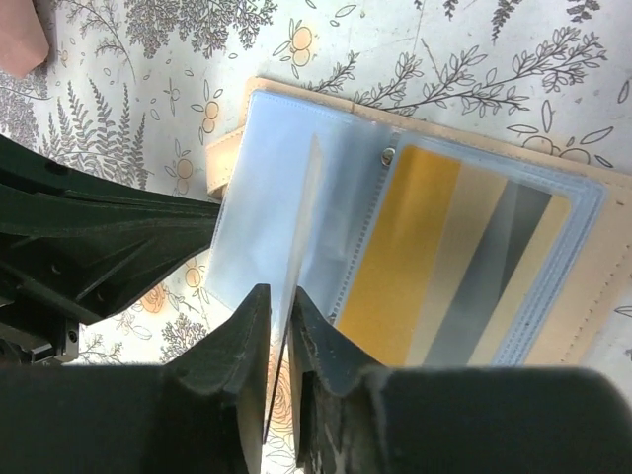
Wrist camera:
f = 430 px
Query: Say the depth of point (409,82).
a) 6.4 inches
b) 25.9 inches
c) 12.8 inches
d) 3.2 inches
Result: a)
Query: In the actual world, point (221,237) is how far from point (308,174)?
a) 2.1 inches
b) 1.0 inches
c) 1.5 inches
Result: a)
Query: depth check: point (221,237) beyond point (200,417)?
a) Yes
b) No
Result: a)
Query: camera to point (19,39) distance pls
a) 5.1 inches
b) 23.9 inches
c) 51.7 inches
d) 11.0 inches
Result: d)
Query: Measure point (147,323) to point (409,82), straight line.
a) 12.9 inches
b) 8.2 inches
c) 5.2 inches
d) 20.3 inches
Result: b)
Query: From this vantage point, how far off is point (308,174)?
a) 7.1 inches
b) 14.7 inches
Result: a)
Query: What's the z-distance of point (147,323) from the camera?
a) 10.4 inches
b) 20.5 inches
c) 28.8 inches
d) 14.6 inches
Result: a)
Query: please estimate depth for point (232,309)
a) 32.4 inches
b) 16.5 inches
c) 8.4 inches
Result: c)
